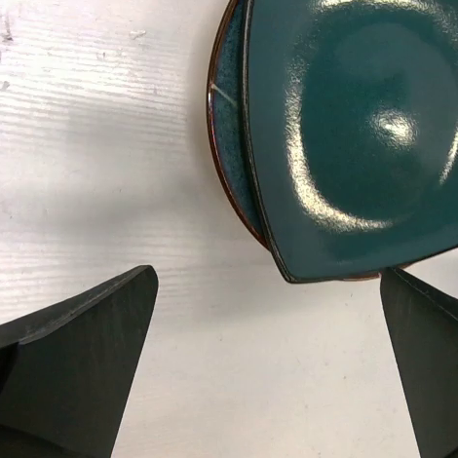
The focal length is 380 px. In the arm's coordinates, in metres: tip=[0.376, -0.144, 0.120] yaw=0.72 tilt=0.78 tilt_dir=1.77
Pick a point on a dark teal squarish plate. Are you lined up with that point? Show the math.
Dark teal squarish plate: at (376, 90)
Going straight down, the gripper lands at: (205, 225)
Gap right in the image ≈ 0.103 m
Gap up in the image ≈ 0.081 m
Image right, in the arm's axes = (cos(yaw), sin(yaw)) = (cos(0.72), sin(0.72)) = (0.752, 0.659)
Image up, in the arm's axes = (-sin(yaw), cos(yaw)) = (-0.659, 0.752)
Move = gap right × image right + gap up × image up = 0.103 × (0.752, 0.659) + 0.081 × (-0.659, 0.752) = (0.024, 0.129) m
Goal = tip + move = (0.376, -0.144) + (0.024, 0.129) = (0.400, -0.015) m
Distance to move = √(0.024² + 0.129²) = 0.131 m
Lined up (within 0.02 m)? 0.131 ≥ 0.02, so no
